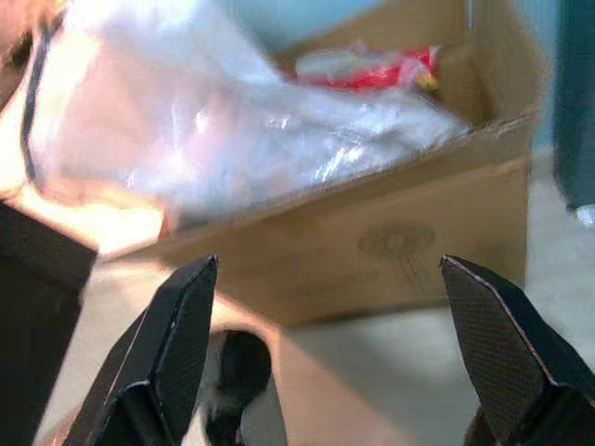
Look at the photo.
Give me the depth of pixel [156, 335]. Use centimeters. 7.6 centimeters
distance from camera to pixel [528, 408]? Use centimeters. 7.1 centimeters
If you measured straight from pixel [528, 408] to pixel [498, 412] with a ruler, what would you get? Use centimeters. 1.1 centimeters
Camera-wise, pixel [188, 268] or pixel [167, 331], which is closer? Pixel [167, 331]
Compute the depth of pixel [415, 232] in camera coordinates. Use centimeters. 39.6 centimeters
